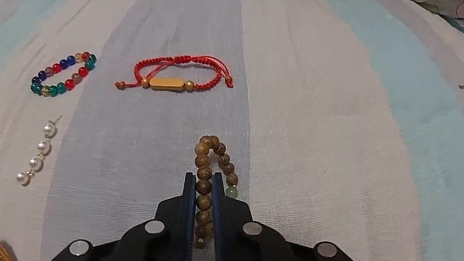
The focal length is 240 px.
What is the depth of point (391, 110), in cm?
18.6
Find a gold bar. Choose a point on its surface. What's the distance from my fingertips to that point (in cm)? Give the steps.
Where the fingertips would meet: pixel (208, 188), depth ≈ 12.9 cm
Gold bar: pixel (159, 82), depth ≈ 19.6 cm
Forward = object depth − fingertip depth = 19.6 − 12.9 = 6.7 cm
Right of the fingertips ≈ -4.0 cm
Down from the fingertips ≈ -6.9 cm
Distance = √(forward² + right² + down²) = √(6.7² + (-4.0)² + (-6.9)²) = 10.4 cm
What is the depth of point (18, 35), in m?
0.28
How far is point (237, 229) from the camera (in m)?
0.08
